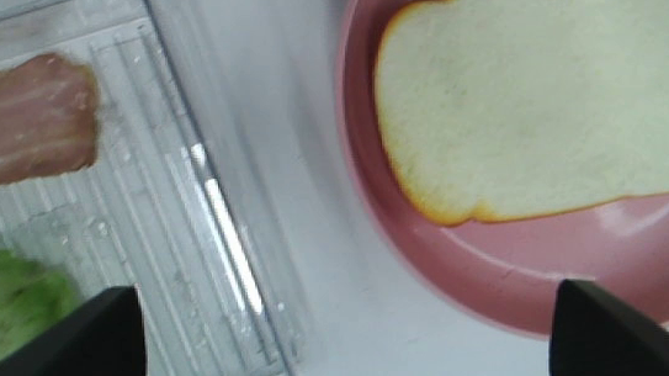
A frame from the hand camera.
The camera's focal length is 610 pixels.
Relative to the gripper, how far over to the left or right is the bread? 79 mm to the right
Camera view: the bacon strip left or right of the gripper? left
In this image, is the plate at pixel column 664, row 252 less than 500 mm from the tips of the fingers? yes
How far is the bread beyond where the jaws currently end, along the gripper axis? 138 mm
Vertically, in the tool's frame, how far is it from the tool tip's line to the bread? 12 mm up
